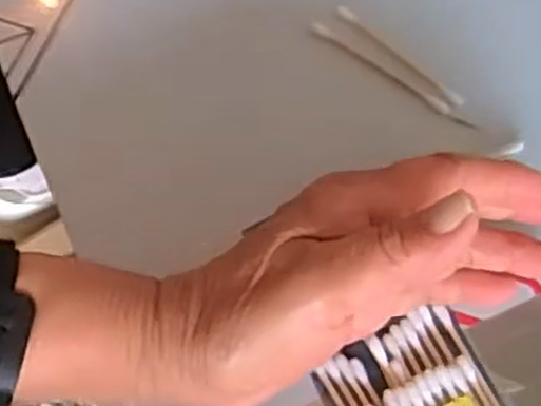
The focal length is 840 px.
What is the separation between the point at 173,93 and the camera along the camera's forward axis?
1.244 feet

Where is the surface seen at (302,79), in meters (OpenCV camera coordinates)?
(0.014, -0.055, 0.376)

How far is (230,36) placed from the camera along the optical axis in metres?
0.384

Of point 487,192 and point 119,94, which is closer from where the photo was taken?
point 487,192

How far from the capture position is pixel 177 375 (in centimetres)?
25.8

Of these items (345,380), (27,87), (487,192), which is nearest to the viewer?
(487,192)

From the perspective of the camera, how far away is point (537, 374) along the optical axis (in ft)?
1.029

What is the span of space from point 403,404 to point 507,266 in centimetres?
6.5

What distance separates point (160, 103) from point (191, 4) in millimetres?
50

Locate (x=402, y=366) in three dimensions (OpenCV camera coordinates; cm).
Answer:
(4.9, 6.1, 31.2)

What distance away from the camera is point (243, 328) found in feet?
0.814

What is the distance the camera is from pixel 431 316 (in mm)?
322

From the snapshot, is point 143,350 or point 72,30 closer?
point 143,350

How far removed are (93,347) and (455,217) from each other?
116mm

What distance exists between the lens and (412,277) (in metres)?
0.252

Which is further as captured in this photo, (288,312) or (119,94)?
(119,94)

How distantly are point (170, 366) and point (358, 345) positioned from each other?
0.089 meters

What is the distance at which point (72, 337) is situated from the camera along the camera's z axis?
0.254 m

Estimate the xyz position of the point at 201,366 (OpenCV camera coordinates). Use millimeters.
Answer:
(-21, 49, 255)

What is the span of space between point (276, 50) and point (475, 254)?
0.134 meters

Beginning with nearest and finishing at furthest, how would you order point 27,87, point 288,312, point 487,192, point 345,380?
point 288,312, point 487,192, point 345,380, point 27,87

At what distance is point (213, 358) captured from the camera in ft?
0.829

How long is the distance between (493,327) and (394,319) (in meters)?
0.039
